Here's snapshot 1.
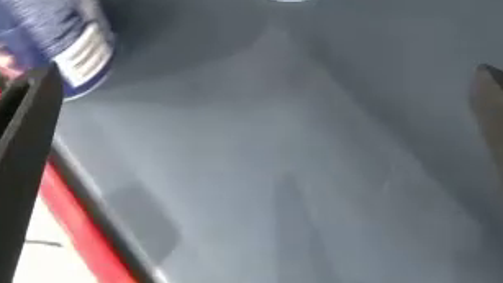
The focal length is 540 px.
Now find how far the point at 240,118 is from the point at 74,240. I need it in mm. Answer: They're about 99 millimetres apart.
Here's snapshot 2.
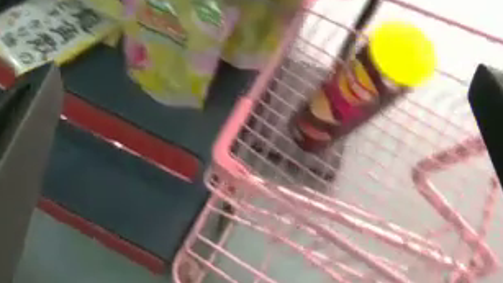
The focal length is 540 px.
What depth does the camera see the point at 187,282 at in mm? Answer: It's 1081 millimetres away.
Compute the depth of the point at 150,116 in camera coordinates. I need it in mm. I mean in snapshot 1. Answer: It's roughly 267 millimetres from the lens.
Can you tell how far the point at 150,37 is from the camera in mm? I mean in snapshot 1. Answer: That's 281 millimetres.
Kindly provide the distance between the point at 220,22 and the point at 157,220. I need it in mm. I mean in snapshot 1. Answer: ~109 millimetres
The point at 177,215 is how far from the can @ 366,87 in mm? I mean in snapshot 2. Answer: Close to 651 millimetres.
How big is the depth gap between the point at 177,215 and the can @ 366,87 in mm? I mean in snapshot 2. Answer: Estimated 565 millimetres.
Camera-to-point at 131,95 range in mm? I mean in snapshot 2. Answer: That's 752 millimetres.
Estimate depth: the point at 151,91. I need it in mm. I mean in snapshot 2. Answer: It's roughly 744 millimetres from the lens.
